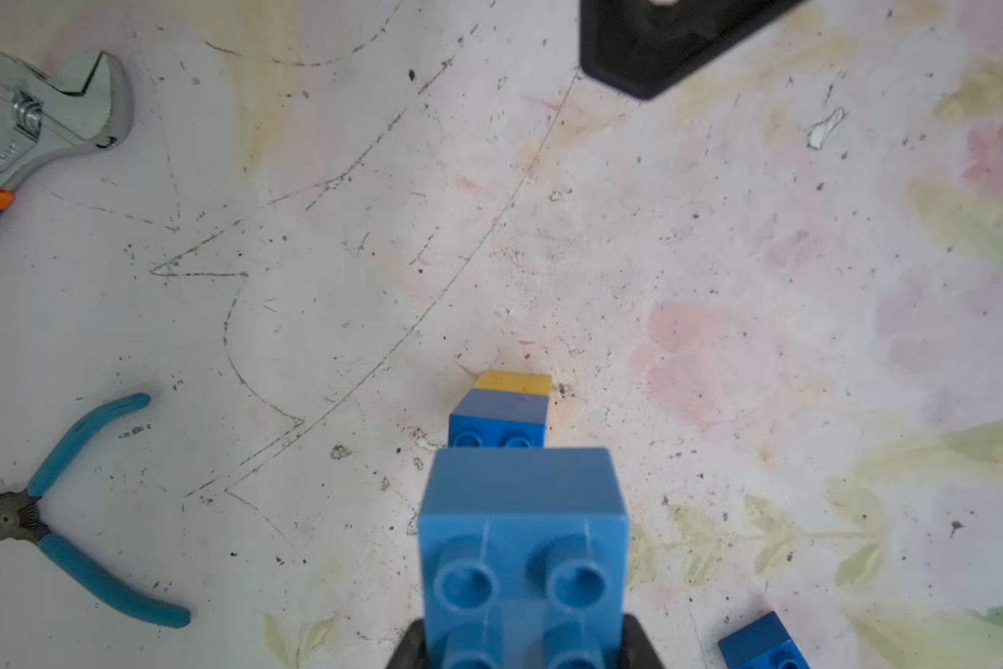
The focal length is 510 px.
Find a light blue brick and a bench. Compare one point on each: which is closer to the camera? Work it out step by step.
Light blue brick: pixel (517, 549), depth ≈ 7.4 cm
Bench: pixel (748, 275), depth ≈ 22.3 cm
Comparison: 7.4 < 22.3
Closer: light blue brick
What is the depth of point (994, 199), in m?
0.210
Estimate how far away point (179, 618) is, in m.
0.268
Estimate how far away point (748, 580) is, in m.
0.243
